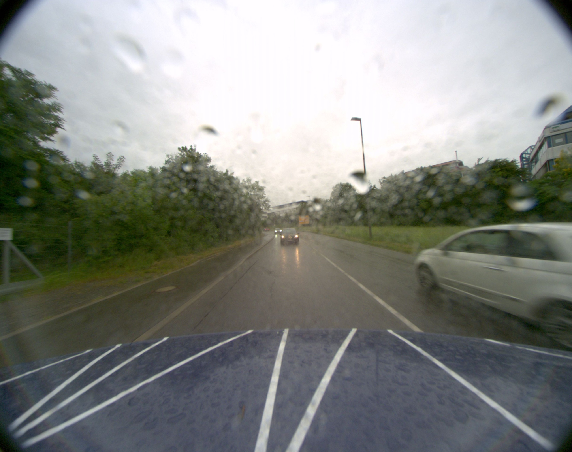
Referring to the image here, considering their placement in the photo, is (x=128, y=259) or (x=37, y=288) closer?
(x=37, y=288)

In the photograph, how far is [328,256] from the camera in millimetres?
10966

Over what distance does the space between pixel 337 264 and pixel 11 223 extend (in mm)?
13067

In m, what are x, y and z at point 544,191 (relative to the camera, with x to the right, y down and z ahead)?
(24.79, -3.54, 19.36)

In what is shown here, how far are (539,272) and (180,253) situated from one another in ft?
39.0

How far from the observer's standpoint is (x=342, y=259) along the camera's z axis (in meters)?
9.88

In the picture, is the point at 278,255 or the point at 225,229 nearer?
the point at 278,255

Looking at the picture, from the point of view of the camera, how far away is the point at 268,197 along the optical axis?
4191cm

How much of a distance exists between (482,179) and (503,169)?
6.59ft

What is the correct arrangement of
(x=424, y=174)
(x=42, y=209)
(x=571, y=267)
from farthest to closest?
(x=424, y=174) > (x=42, y=209) > (x=571, y=267)

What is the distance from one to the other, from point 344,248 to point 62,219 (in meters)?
17.3

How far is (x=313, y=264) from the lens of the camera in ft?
29.7

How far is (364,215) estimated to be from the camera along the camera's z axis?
48060 mm

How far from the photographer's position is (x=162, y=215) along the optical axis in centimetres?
1006

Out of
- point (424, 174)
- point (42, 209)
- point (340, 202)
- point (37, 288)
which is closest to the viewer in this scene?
point (37, 288)

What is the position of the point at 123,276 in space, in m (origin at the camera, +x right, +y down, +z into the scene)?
(-5.89, 1.73, 7.25)

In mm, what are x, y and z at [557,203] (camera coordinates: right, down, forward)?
(25047, -2281, 18573)

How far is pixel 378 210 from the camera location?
4304 cm

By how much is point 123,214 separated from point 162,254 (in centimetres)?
219

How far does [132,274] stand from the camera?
24.6ft

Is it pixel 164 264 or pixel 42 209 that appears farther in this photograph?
pixel 42 209

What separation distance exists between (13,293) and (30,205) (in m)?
7.16

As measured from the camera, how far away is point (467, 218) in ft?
87.5
